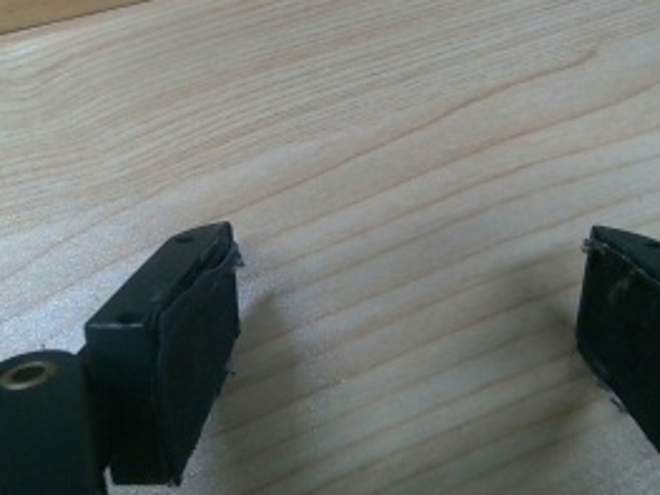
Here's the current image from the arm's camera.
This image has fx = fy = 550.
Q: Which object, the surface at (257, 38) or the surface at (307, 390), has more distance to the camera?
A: The surface at (257, 38)
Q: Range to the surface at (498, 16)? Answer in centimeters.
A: 14.8 cm
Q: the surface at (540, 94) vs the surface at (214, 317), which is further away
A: The surface at (540, 94)
